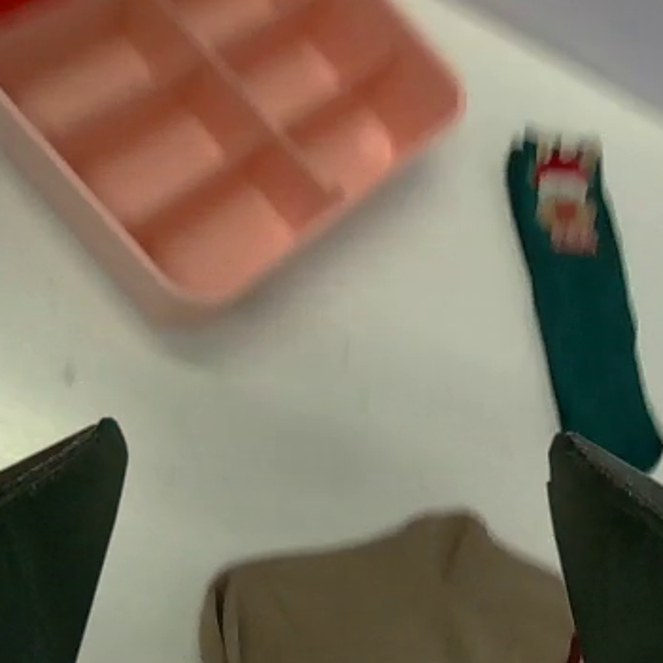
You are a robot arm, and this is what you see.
the tan sock @ [297, 628] lateral offset from jaws - Left by 3 cm.
gripper approach offset of the tan sock @ [297, 628] - 7 cm.
